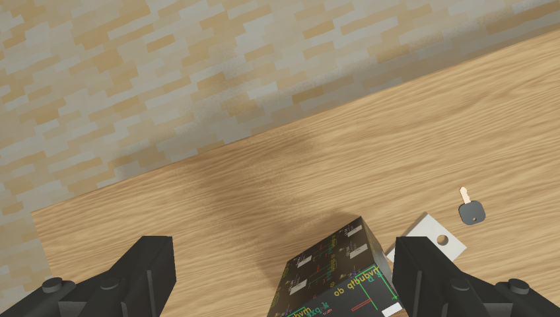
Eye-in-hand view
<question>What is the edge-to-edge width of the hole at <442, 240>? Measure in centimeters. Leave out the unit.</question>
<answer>1.4</answer>
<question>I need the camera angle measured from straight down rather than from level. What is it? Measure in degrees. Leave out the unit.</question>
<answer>10</answer>
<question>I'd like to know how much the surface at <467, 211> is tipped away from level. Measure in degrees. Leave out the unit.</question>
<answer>0</answer>
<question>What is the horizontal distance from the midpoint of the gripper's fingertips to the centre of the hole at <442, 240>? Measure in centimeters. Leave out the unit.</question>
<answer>17.2</answer>
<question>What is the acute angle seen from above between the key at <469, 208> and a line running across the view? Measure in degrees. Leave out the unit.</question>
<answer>68</answer>
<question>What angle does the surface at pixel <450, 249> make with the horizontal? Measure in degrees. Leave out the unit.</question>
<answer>0</answer>
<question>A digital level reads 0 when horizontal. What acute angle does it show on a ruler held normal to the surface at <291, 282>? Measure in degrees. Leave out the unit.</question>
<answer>0</answer>
